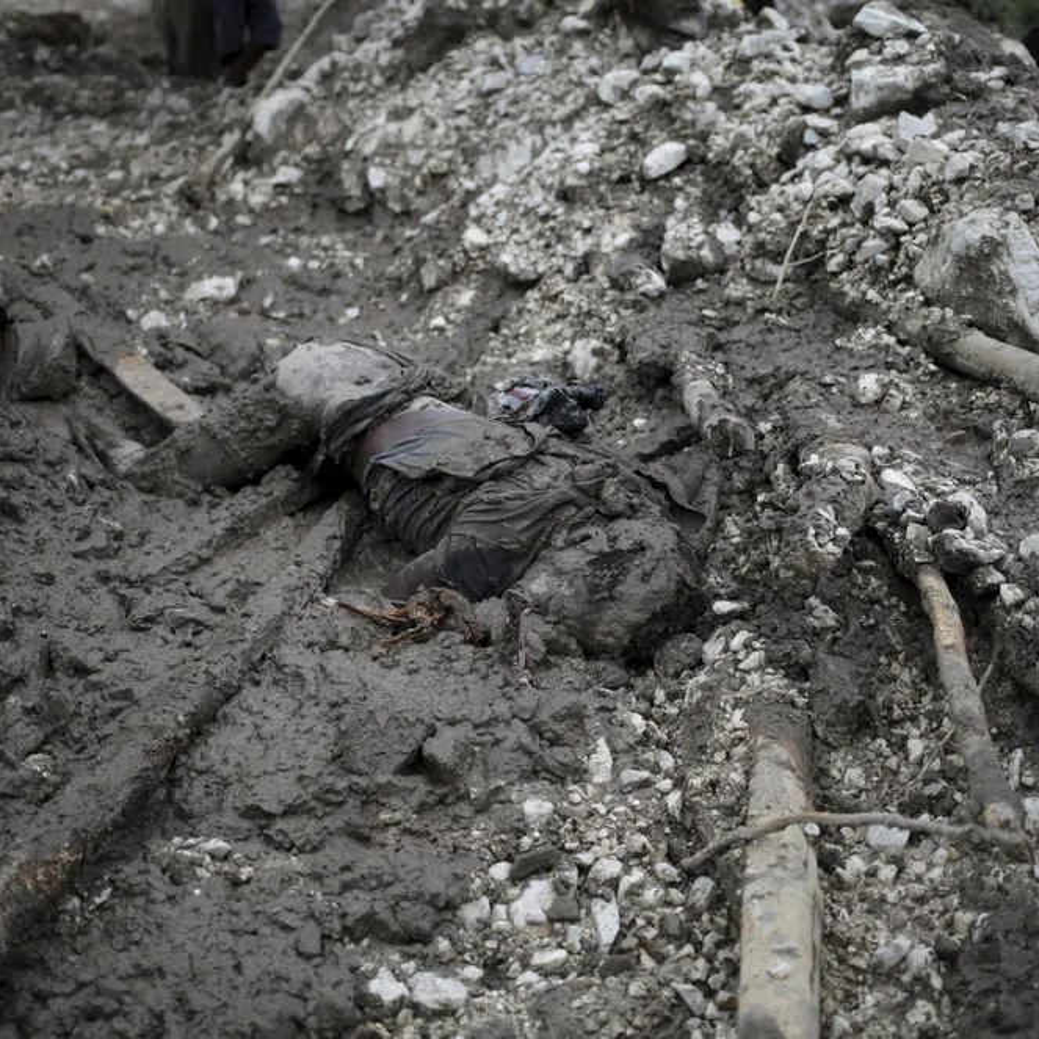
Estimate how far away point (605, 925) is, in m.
2.951
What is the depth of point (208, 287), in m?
5.344
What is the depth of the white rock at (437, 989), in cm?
282.0
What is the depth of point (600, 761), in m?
3.305
